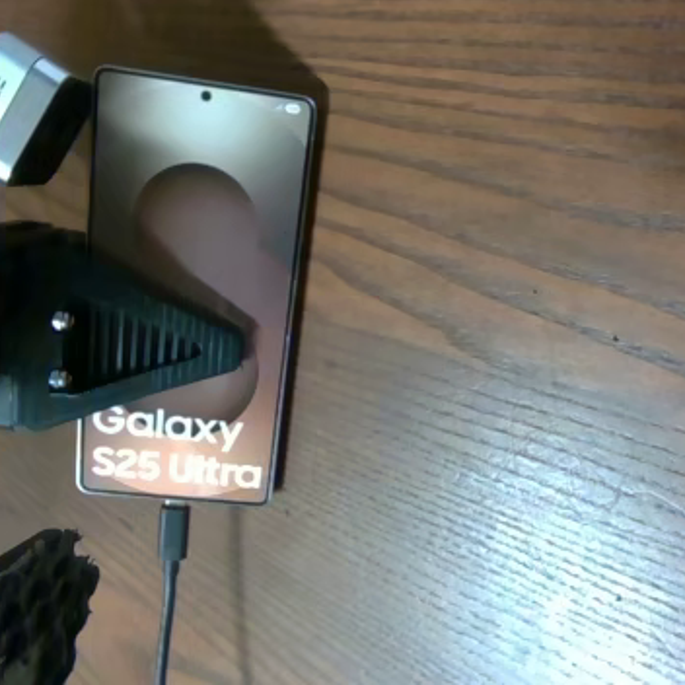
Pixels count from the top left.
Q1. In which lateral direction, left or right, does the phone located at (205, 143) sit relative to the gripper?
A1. Left

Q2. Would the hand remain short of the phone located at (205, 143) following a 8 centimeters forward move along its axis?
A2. Yes

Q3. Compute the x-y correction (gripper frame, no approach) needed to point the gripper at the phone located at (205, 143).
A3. Left 6.2 centimeters and up 3.8 centimeters

